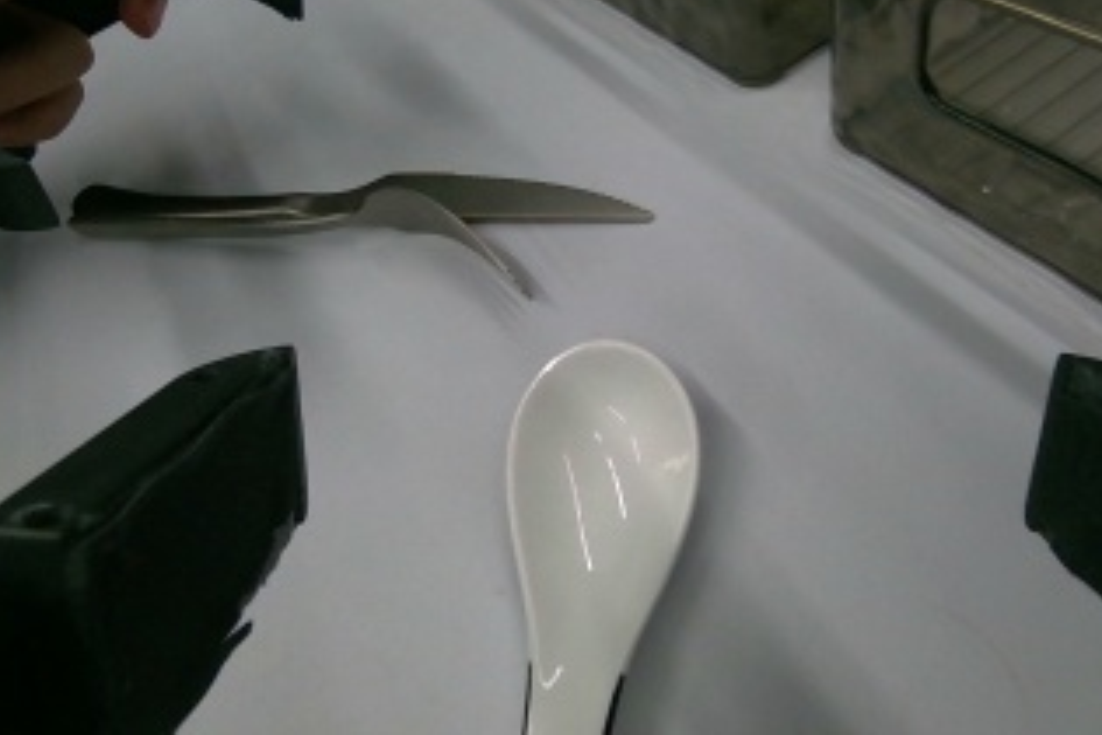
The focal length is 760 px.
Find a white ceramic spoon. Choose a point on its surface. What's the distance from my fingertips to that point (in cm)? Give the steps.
Where the fingertips would meet: pixel (647, 359), depth ≈ 11.2 cm
White ceramic spoon: pixel (606, 449), depth ≈ 16.6 cm
Ahead = object depth - fingertip depth = 16.6 - 11.2 = 5.4 cm
Right of the fingertips ≈ -0.4 cm
Down from the fingertips ≈ 2.3 cm
Total distance = sqrt(ahead^2 + right^2 + down^2) = sqrt(5.4^2 + (-0.4)^2 + 2.3^2) = 5.9 cm
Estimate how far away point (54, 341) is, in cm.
25.8
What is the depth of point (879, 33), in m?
0.181
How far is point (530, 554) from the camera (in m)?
0.159
